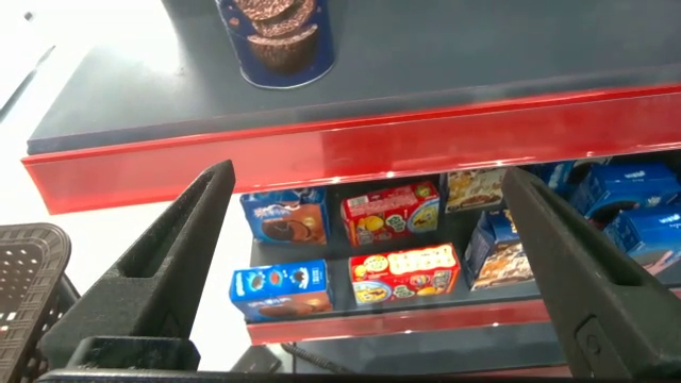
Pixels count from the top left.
The z-distance from the camera to the dark basket at pixel x=32, y=266 is 259 mm.
The nearer to the camera, of the spot at x=546, y=126 and the spot at x=647, y=249, is the spot at x=546, y=126.
The camera sees the spot at x=339, y=275 at a depth of 570 mm.
A string stretched from the dark basket at pixel x=32, y=266 to the spot at x=647, y=249 would measure 664 mm.
